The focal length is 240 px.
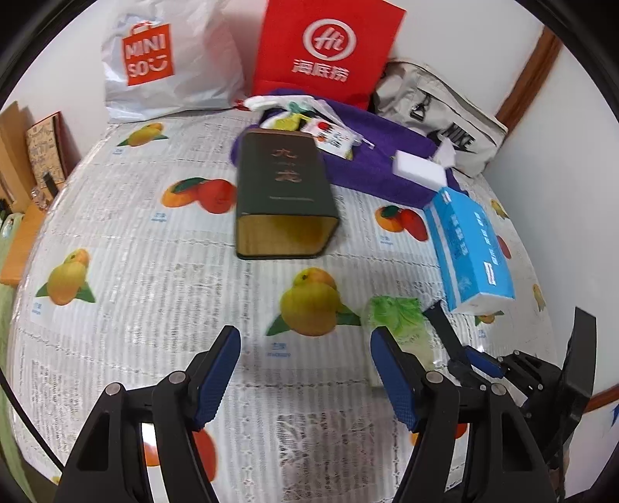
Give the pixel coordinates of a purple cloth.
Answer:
(387, 166)

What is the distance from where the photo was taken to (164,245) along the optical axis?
192 mm

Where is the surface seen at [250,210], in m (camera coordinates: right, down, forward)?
(-0.038, -0.040, 0.157)

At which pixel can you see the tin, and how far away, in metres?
(282, 194), 0.169 metres

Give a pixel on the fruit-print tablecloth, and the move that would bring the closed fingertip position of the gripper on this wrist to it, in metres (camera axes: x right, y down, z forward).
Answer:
(135,232), offset (-0.168, -0.071, 0.059)

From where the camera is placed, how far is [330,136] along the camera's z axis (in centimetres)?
26.5

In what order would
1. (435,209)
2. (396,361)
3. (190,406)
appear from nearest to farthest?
(190,406) → (396,361) → (435,209)

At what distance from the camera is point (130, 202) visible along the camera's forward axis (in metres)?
0.204

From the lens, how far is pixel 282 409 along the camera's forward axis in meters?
0.153

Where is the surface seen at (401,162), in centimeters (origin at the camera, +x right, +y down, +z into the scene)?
(13.8, -15.4, 29.9)

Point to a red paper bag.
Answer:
(329, 50)

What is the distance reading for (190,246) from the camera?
0.654ft

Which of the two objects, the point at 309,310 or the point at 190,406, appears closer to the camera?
the point at 190,406

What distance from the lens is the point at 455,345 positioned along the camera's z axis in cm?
20.6

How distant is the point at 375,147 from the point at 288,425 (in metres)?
0.410

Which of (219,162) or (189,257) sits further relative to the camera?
(219,162)

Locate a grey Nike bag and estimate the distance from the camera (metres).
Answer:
(445, 116), 0.344 metres

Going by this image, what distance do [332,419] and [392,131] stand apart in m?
0.475

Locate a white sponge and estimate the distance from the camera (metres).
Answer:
(420, 168), 0.294 metres

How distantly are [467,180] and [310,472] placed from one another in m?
0.608

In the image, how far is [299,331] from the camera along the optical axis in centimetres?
18.6

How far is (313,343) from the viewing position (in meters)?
0.184

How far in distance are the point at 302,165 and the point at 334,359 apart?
0.535 feet
